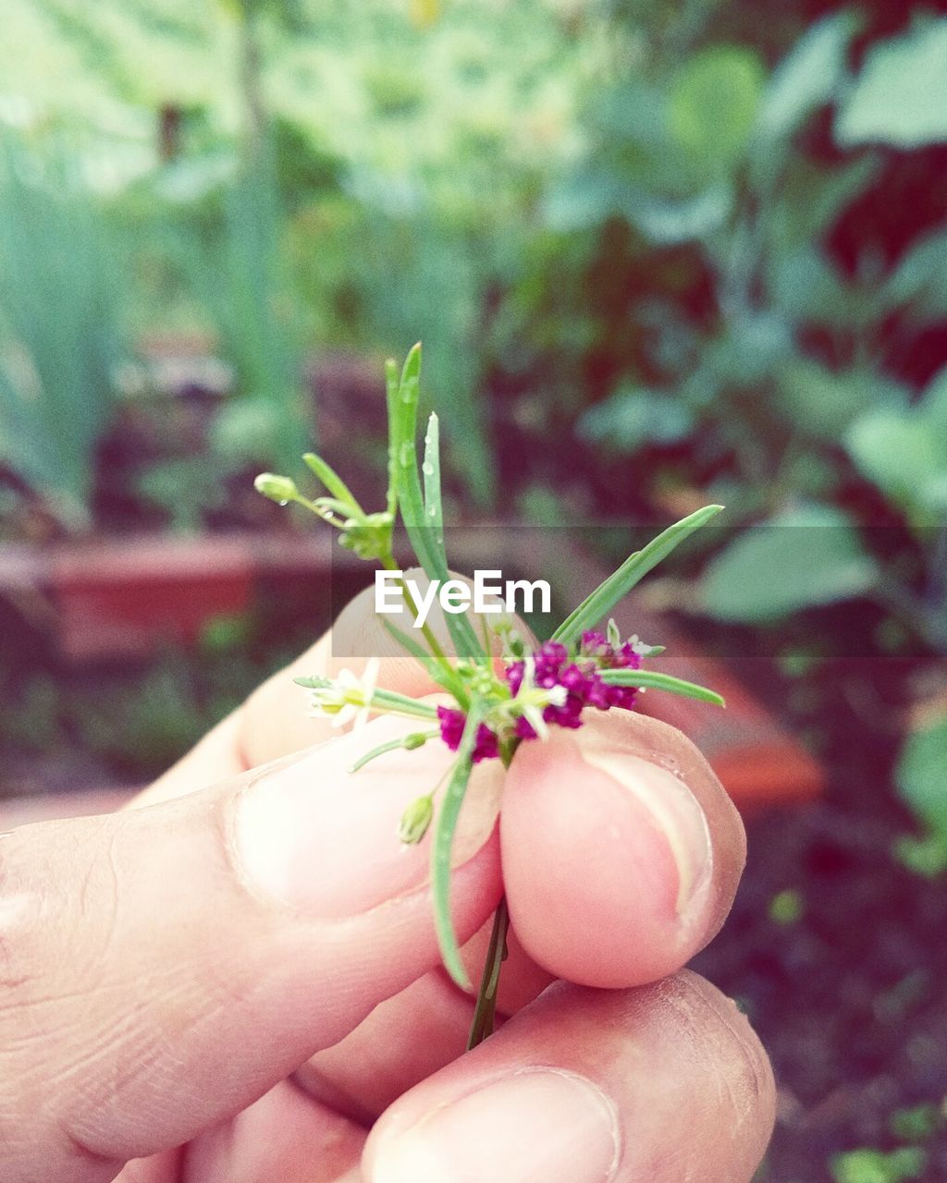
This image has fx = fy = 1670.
Guess how far the thin plant stem near (x=490, y=961) is from the lens.
A. 19 centimeters
B. 11 centimeters
C. 6 centimeters
D. 3 centimeters
B.
Estimate how far the thin plant stem near (x=490, y=961) lies from the narrow green leaf near (x=412, y=493) in the physical scene.
A. 3 centimeters
B. 5 centimeters
A.
What's the distance from my viewpoint to the narrow green leaf near (x=412, y=493)?
A. 9 centimeters
B. 19 centimeters
C. 72 centimeters
D. 37 centimeters
A.
The small wildflower sprig near (x=478, y=662) is how far from the camera?
A. 5 centimeters
B. 10 centimeters
B.
Check: the surface at (x=272, y=735) nearer than 9.2 centimeters to camera?
A. Yes
B. No
B.
Judging by depth only, is the surface at (x=519, y=988) nearer to the viewer than the surface at (x=550, y=675)?
A. Yes
B. No
B.
